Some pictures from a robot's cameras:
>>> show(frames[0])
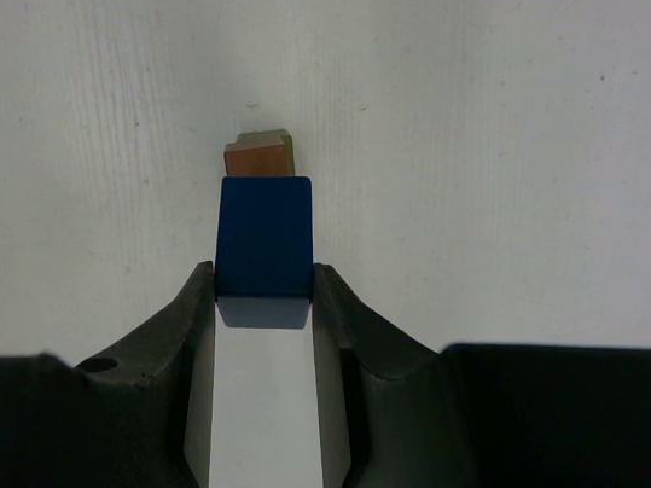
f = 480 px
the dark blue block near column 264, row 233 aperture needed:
0.027 metres
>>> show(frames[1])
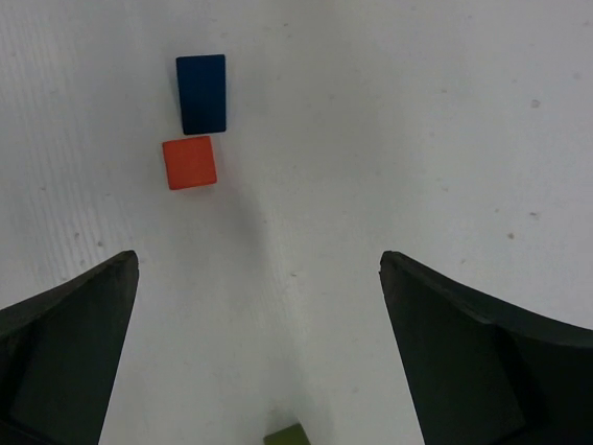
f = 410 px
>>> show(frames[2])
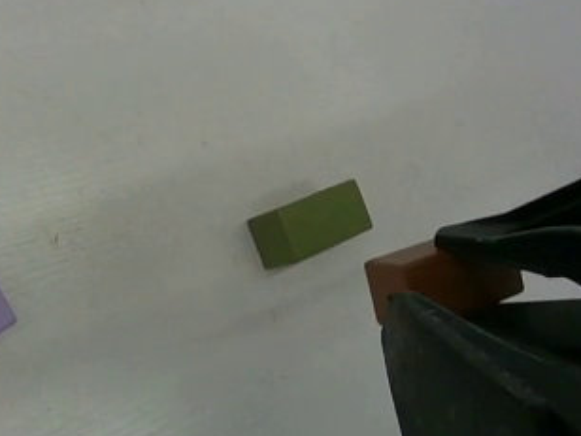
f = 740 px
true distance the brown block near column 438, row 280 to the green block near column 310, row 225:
0.087 metres
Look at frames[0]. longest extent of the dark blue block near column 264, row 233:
0.048 metres
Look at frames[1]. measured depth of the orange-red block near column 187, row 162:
0.240 metres
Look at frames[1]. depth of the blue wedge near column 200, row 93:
0.256 metres
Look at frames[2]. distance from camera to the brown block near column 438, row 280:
0.334 metres
